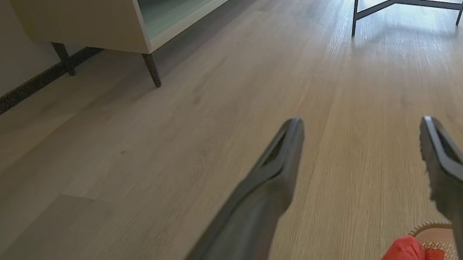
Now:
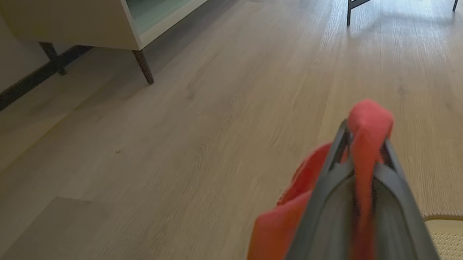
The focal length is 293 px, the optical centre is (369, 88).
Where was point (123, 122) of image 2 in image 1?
[130, 123]
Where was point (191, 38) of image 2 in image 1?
[199, 44]
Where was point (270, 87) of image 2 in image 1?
[274, 94]
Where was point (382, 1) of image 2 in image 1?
[387, 13]
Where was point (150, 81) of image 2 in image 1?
[157, 84]
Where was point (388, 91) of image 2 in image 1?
[391, 102]
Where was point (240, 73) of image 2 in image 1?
[246, 80]
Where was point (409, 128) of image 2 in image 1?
[410, 138]
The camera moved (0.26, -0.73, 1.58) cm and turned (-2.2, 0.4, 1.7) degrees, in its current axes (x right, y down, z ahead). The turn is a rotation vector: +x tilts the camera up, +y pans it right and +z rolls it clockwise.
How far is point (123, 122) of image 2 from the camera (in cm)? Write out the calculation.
Match in image 1: (130, 123)
Lens distortion: too large to triangulate
Estimated depth: about 86.7 cm
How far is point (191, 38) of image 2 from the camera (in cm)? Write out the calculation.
Match in image 1: (199, 44)
Lens distortion: small
Corrected for the turn = (199, 44) rotated by (2.2, -0.4, -1.7) degrees = (194, 37)
Disparity in x = 194 - 191 = 3 px, too small to triangulate
Estimated depth: about 128.9 cm
